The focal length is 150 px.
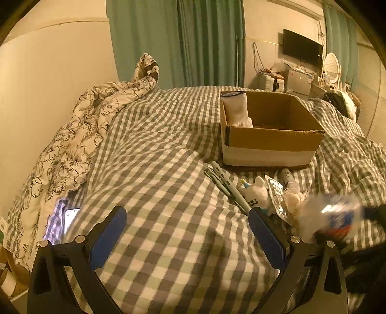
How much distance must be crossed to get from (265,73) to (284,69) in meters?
0.303

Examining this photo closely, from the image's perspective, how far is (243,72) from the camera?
5.911 ft

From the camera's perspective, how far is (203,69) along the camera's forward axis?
193.2 centimetres

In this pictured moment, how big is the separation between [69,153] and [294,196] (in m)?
0.512

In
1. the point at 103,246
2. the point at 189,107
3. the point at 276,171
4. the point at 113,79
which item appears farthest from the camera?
the point at 113,79

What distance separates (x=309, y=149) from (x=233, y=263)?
0.268m

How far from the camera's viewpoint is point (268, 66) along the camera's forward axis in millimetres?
1589

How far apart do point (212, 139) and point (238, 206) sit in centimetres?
19.4

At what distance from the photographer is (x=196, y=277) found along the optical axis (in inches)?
3.74

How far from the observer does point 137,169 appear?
7.42 inches

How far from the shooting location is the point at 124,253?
0.099 metres

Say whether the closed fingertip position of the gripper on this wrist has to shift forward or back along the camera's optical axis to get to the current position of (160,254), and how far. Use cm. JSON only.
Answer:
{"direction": "back", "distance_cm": 2.7}

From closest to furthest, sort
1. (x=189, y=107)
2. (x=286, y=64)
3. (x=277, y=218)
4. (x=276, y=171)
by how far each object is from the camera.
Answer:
(x=277, y=218) → (x=276, y=171) → (x=189, y=107) → (x=286, y=64)

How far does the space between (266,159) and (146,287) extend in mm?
277

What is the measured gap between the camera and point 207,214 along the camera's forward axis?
146 mm

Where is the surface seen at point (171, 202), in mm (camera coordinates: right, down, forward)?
(-16, 37, 146)

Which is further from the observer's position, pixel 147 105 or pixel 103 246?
pixel 147 105

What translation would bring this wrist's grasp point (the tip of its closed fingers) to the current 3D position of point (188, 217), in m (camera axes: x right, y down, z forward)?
(0.001, 0.015, 0.006)

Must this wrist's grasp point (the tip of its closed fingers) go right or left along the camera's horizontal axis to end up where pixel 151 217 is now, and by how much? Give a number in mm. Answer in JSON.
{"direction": "left", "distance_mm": 33}

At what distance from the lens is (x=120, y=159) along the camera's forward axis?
232 mm

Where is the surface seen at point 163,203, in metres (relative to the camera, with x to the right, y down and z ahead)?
(-0.023, 0.038, 0.143)

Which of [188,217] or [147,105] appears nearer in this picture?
[188,217]

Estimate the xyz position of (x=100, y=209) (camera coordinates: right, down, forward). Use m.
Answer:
(-0.093, 0.047, 0.133)

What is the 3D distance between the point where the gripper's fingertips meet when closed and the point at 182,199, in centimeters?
2.2

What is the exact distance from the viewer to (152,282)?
0.085 metres

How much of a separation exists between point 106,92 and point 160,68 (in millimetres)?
962
